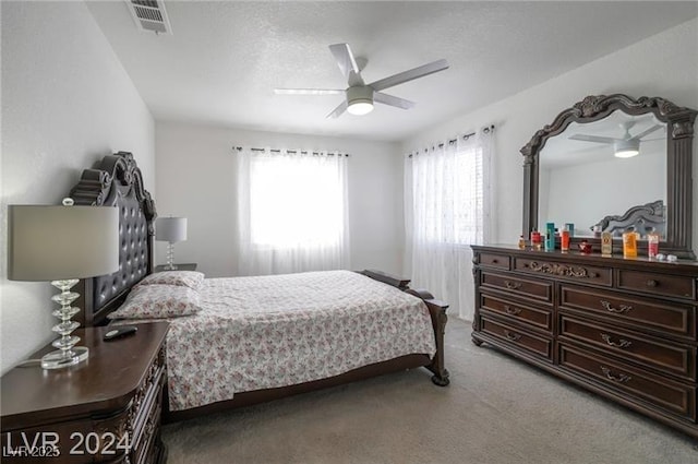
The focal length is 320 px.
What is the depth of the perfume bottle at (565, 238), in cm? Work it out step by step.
Opposite edges: (565, 225), (567, 251)
Real size ≈ 22.5 cm
Size in pixels = √((567 - 565)² + (251 - 225)²) = 26 px
Distance from the camera = focal length · real size / size in pixels = 320 · 22.5 / 26 = 276.9 cm
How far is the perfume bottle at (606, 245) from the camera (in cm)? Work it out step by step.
Opposite edges: (606, 231), (606, 255)
Real size ≈ 19.0 cm
Size in pixels = 255 - 231 = 24 px
Distance from the camera = focal length · real size / size in pixels = 320 · 19.0 / 24 = 253.3 cm
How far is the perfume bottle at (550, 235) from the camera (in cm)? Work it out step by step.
Opposite edges: (550, 222), (550, 251)
Real size ≈ 26.5 cm
Size in pixels = 251 - 222 = 29 px
Distance from the camera = focal length · real size / size in pixels = 320 · 26.5 / 29 = 292.4 cm
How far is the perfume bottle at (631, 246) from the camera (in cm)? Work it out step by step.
Opposite edges: (630, 231), (630, 258)
Real size ≈ 19.5 cm
Size in pixels = 258 - 231 = 27 px
Distance from the camera = focal length · real size / size in pixels = 320 · 19.5 / 27 = 231.1 cm
